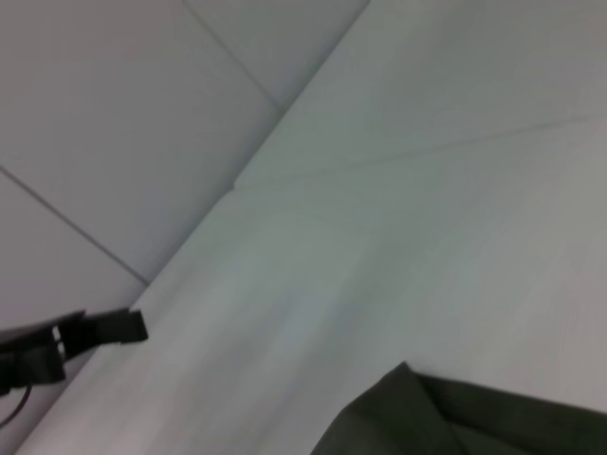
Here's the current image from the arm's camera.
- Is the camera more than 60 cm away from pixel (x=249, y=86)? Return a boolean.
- True
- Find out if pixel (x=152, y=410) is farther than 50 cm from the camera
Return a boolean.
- True
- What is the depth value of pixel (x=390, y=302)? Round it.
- 44 cm from the camera.
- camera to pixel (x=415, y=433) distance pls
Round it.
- Looks like 33 cm.
